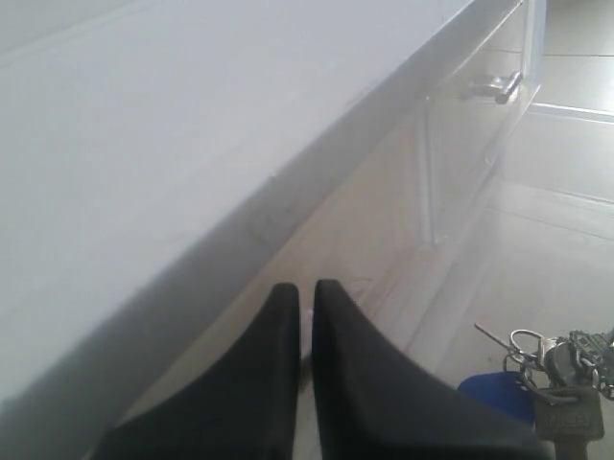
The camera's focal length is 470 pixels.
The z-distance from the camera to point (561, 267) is 37.3 cm.
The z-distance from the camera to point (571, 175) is 45.5 cm.
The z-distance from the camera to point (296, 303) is 10.3 cm.
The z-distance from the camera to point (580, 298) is 34.8 cm.
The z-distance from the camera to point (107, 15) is 32.0 cm.
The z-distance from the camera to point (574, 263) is 37.2 cm.
